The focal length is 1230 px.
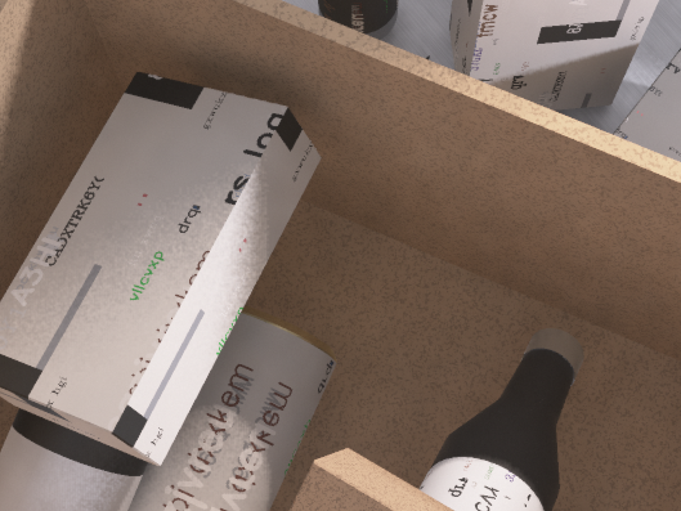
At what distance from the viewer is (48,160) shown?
0.617 m

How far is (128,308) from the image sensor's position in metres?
0.515

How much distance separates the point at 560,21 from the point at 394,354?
7.95 inches

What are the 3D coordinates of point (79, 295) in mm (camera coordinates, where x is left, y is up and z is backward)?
(111, -17, -528)

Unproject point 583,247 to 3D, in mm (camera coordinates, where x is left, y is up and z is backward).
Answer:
(-117, 4, -590)

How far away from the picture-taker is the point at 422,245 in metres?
0.693

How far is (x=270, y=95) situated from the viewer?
1.929 feet

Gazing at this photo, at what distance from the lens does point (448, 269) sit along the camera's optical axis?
0.700 meters

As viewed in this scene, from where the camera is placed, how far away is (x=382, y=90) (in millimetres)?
527

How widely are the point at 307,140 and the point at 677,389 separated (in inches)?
10.47

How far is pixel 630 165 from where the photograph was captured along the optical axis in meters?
0.488

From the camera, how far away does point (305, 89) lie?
1.845ft

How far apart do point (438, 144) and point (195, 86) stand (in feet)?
0.372
